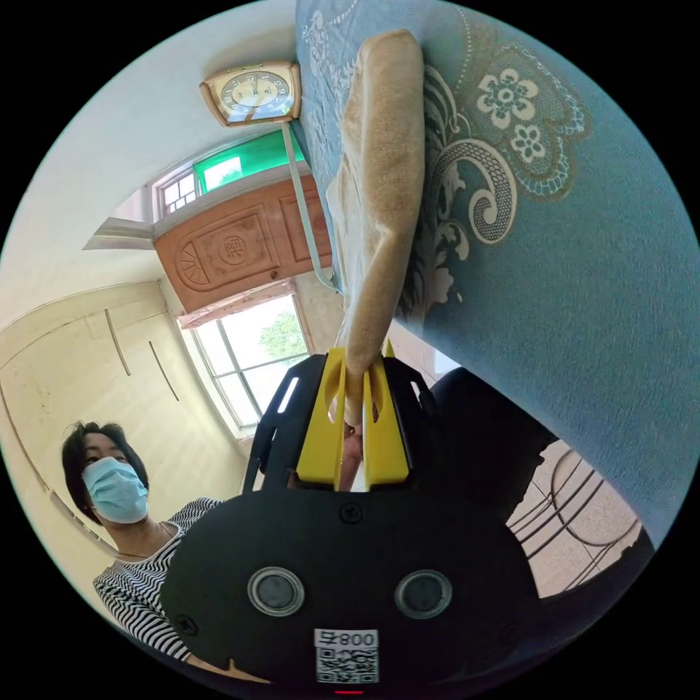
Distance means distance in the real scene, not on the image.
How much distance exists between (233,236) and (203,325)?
7.926ft

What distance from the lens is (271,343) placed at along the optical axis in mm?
4192

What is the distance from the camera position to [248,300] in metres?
3.500

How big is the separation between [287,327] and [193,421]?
2.869m

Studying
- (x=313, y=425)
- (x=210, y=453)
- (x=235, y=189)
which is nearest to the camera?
(x=313, y=425)

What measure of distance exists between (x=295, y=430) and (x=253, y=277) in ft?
9.925

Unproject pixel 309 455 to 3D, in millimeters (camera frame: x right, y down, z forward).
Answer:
(-15, 34, 67)

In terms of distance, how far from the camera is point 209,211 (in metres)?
1.842

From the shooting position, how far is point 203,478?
3.120 meters

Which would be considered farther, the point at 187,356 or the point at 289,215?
the point at 187,356

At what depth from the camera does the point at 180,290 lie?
2237mm

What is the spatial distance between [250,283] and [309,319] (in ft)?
5.193

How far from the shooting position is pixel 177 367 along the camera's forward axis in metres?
3.303

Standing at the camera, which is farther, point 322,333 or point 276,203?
point 322,333

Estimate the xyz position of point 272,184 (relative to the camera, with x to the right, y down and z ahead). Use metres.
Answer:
(-0.983, -2.149, 1.891)

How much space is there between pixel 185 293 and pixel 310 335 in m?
2.462

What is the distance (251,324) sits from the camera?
12.807 feet

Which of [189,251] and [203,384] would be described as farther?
[203,384]

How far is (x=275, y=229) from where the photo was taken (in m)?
2.213

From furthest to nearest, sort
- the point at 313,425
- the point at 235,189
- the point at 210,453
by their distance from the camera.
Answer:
the point at 210,453, the point at 235,189, the point at 313,425

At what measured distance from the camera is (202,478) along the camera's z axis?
3.099 metres

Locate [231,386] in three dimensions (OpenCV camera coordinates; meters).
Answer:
(-2.891, 0.669, 4.434)

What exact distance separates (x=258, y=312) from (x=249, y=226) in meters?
1.963
